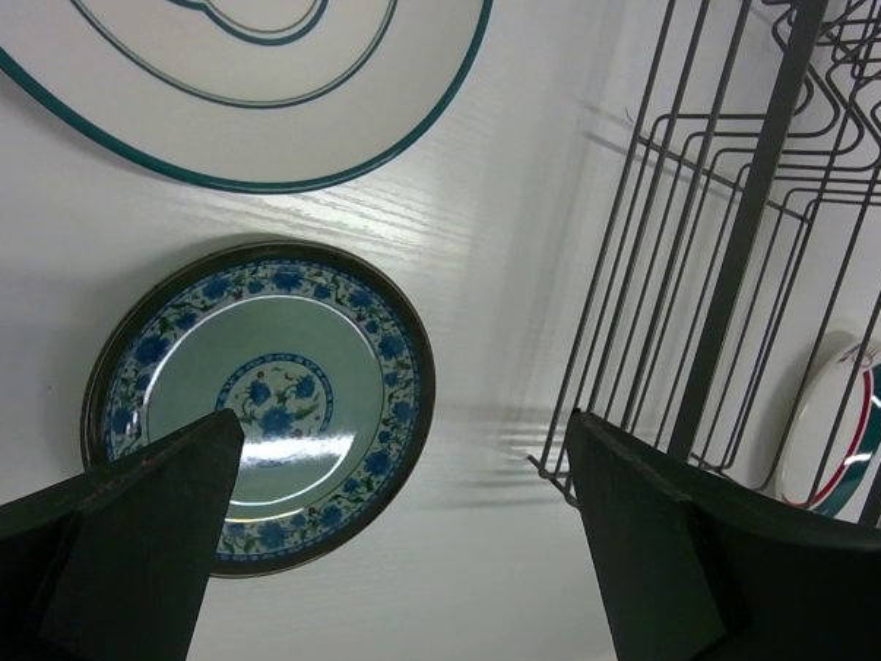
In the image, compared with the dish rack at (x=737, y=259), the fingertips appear lower.
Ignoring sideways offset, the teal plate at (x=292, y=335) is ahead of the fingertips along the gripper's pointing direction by 3.3 inches.
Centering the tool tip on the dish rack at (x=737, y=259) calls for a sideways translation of 5.2 inches right.
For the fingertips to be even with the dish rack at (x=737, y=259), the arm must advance 3.6 inches.
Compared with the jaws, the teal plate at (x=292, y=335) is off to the left.
